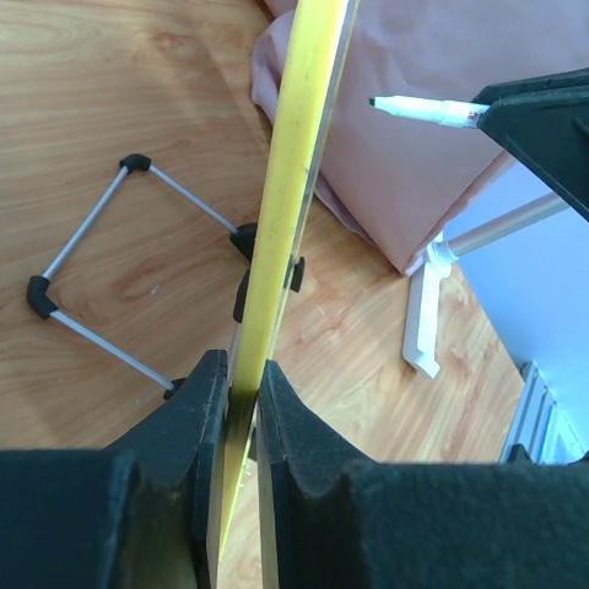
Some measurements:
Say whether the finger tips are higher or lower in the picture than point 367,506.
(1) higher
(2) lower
(1)
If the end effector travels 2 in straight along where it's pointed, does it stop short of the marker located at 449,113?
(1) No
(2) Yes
(2)
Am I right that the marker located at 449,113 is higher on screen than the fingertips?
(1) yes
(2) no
(1)
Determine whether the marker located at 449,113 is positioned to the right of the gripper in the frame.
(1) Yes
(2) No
(1)
